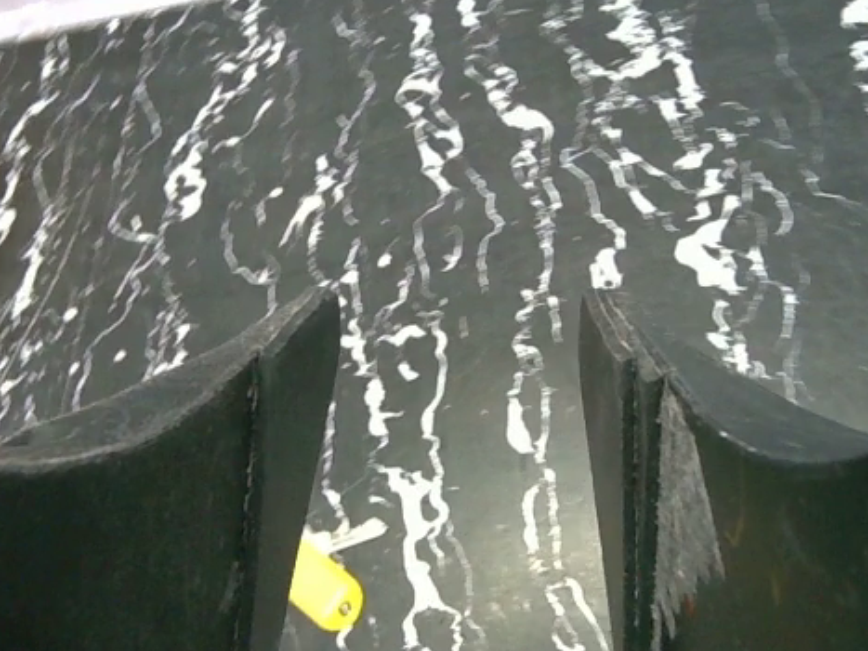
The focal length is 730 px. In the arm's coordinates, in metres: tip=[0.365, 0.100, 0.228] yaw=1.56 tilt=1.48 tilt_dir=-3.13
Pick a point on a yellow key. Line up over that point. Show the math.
Yellow key: pixel (324, 592)
Spot straight below the gripper: (564, 521)
Gap right in the image ≈ -0.106 m
Gap up in the image ≈ -0.025 m
Image right, in the arm's axes = (cos(yaw), sin(yaw)) = (cos(1.56), sin(1.56)) = (0.011, 1.000)
Image up, in the arm's axes = (-sin(yaw), cos(yaw)) = (-1.000, 0.011)
Move = gap right · image right + gap up · image up = -0.106 · (0.011, 1.000) + (-0.025) · (-1.000, 0.011) = (0.024, -0.106) m
Target = tip + move = (0.365, 0.100) + (0.024, -0.106) = (0.389, -0.006) m
Length of the move = √(0.024² + (-0.106)²) = 0.109 m
Lined up already (within 0.02 m)? 0.109 ≥ 0.02, so no
